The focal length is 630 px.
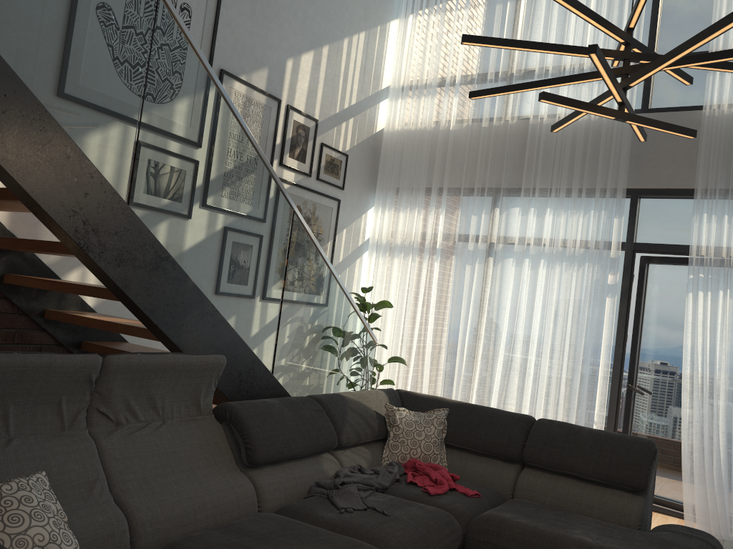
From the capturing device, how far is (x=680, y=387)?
4.99m

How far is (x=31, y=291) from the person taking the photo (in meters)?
3.46

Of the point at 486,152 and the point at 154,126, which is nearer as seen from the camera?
the point at 154,126

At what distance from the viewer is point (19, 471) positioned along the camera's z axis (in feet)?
6.68

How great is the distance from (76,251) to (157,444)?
819 millimetres

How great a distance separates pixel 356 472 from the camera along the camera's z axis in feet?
10.7

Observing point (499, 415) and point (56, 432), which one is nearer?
point (56, 432)

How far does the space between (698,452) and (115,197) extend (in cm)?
398

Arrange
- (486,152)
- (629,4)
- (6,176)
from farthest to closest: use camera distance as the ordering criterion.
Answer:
(486,152), (629,4), (6,176)

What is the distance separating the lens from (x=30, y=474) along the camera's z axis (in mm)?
2059

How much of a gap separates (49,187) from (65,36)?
57 cm

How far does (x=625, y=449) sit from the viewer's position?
3.32 meters

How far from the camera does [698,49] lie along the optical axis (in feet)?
16.6

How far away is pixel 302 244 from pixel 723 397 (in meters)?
3.09

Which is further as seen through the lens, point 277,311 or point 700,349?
point 700,349

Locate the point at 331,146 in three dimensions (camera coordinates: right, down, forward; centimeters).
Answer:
(-31, -115, 566)

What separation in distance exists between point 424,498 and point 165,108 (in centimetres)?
215

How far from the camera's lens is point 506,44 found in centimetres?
208

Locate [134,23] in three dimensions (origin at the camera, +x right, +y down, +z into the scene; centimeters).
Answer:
(-94, -101, 256)

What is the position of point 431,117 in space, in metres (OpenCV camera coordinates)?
(0.61, -1.46, 5.91)

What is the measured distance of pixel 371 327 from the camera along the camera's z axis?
6.06 m

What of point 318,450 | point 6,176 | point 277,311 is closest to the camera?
point 6,176

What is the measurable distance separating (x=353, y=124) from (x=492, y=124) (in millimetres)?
1273
